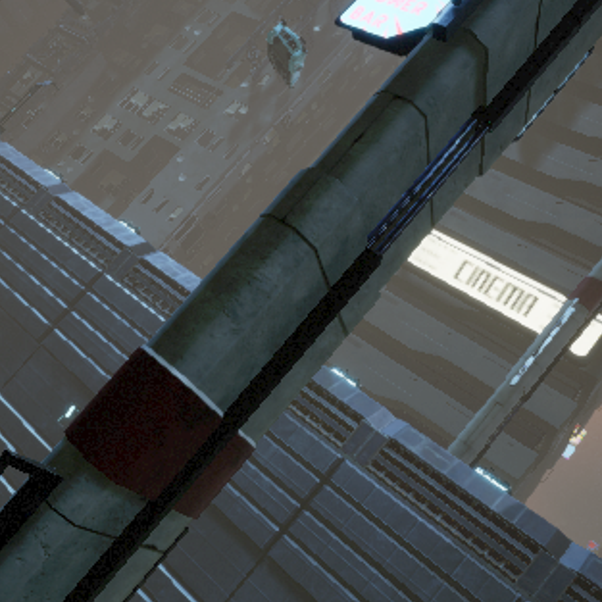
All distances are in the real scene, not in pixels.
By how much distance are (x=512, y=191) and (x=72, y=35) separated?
37492mm

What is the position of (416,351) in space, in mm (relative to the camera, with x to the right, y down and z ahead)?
(5763, 2727, 31587)

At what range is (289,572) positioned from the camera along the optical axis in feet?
53.9

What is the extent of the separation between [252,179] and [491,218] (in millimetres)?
18730

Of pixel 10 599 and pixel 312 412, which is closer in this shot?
pixel 10 599

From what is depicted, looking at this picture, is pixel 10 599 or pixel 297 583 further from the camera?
pixel 297 583

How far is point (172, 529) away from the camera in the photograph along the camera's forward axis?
21.8ft

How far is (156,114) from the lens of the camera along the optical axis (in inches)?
1937

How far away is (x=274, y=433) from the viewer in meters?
18.7

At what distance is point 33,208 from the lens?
26.8 meters

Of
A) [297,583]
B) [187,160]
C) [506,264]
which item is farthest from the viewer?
[187,160]

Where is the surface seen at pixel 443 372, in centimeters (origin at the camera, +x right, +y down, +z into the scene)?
(725, 386, 3206)

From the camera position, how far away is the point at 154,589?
17.0 meters

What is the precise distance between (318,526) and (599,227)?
918 inches

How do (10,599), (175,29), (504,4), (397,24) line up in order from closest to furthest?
1. (10,599)
2. (504,4)
3. (397,24)
4. (175,29)

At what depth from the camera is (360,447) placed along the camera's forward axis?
18255 mm

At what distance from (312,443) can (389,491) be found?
266cm

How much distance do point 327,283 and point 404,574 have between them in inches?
477

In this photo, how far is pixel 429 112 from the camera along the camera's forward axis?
6.56m

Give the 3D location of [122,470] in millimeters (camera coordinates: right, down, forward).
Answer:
(-1630, 1546, 5324)

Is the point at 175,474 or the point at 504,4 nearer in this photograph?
the point at 175,474

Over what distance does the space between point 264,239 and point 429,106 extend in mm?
2136

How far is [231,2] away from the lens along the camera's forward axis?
53186 mm
